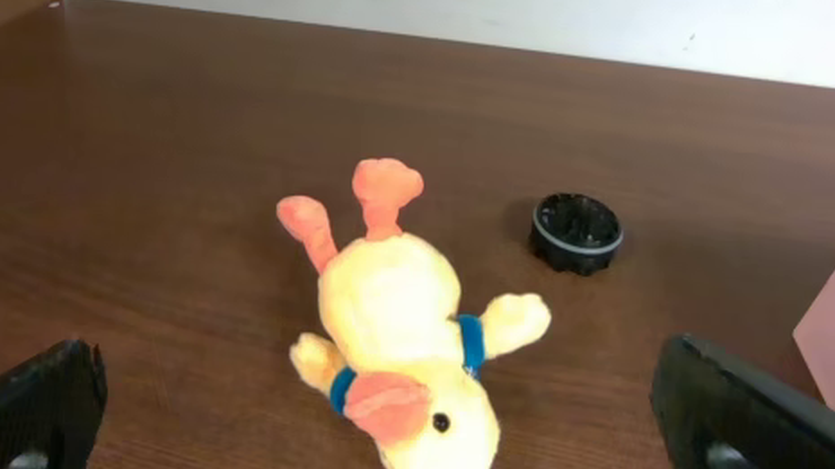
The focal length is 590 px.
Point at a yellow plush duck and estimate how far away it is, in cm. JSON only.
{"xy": [399, 349], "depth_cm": 24.1}
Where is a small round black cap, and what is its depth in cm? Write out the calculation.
Pixel: (579, 230)
Opposite edges: (530, 233), (622, 233)
Apparent size = 622 - 530 = 92 px
Physical size ≈ 5.4 cm
Distance = focal length · physical size / apparent size = 590 · 5.4 / 92 = 34.6 cm
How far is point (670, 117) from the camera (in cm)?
50.5
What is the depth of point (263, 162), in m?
0.43
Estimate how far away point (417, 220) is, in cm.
38.2
